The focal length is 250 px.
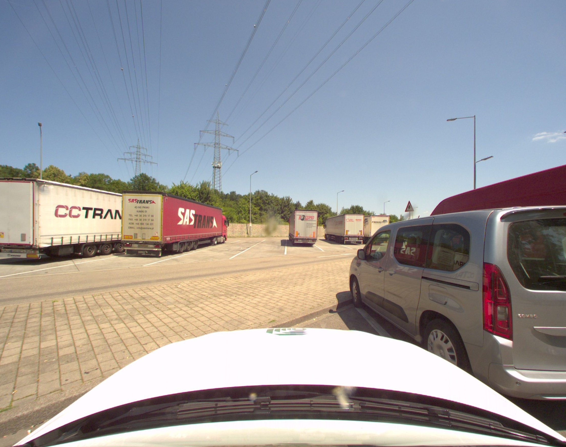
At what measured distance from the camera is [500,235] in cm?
211

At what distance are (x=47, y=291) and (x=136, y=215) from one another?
928cm

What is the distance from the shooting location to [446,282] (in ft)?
7.95

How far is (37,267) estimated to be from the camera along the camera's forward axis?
11.2 meters

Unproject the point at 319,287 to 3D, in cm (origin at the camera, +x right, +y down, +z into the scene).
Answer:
(97, 169, 653)

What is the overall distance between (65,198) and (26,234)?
2.40 m

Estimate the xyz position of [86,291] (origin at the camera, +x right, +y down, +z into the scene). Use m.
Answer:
(-5.18, 1.77, 6.44)

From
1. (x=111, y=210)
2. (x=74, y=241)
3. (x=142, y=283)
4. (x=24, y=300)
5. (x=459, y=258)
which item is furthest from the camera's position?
(x=111, y=210)

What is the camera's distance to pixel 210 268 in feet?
36.4

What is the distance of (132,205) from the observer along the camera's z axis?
1509 cm

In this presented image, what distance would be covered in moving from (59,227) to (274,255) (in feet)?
40.4

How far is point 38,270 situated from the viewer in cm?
1043

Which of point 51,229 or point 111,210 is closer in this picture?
point 51,229

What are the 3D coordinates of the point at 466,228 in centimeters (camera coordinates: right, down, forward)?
(171, 5, 231)

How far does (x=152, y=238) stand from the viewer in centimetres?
1506

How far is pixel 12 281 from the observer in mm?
8333

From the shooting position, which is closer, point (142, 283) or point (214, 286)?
point (214, 286)

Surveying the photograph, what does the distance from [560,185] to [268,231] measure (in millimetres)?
49356

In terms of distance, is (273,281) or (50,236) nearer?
(273,281)

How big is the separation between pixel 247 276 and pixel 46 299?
16.0 ft

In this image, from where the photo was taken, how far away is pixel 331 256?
16.5 m

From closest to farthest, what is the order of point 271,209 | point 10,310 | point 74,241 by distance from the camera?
point 10,310 < point 74,241 < point 271,209

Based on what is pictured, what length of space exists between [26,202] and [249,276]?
38.1 feet
